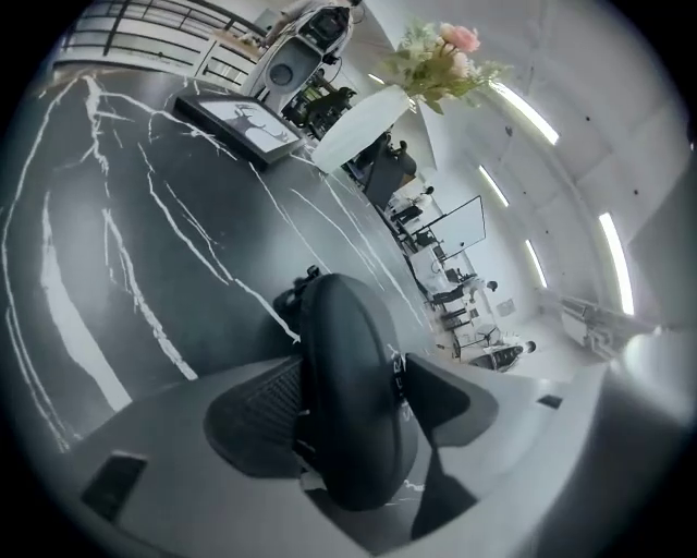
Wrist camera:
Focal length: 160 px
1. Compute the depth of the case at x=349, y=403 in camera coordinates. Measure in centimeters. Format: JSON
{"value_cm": 8.6}
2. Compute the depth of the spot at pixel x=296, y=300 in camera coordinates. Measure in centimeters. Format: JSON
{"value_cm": 12.8}
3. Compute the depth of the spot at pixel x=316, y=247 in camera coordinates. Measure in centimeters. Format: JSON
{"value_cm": 17.8}
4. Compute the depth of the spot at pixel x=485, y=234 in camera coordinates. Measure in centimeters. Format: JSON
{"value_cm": 257.6}
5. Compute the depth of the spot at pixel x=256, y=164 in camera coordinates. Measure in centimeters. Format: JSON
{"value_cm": 15.1}
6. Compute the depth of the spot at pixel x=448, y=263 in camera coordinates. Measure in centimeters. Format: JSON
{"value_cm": 490.3}
